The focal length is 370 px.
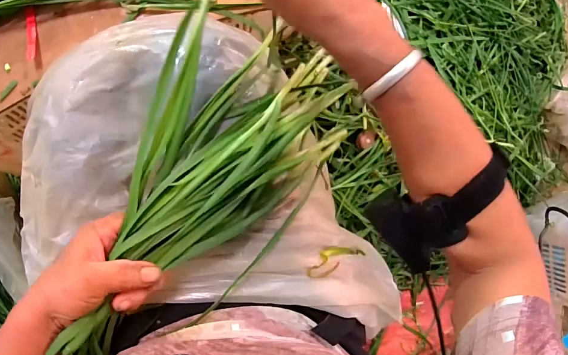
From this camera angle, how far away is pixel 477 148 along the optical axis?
22.2cm

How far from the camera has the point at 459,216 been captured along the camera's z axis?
228 mm

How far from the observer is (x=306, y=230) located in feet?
1.176

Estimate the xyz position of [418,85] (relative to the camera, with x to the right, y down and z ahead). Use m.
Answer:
(0.087, -0.061, 0.222)

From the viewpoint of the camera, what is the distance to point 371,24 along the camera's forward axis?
0.220 metres

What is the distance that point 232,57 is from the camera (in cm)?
33.2

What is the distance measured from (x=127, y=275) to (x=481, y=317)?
0.248m

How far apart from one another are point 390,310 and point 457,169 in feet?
1.087

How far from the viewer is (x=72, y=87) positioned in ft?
0.954

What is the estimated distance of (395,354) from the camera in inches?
31.46

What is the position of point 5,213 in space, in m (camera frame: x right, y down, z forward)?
(-0.441, 0.039, 0.465)

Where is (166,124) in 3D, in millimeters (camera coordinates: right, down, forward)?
(-91, -44, 279)

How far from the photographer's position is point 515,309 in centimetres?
18.2

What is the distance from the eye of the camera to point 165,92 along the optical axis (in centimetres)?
27.6

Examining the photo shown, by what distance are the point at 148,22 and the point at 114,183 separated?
0.545 ft

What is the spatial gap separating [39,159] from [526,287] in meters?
0.410
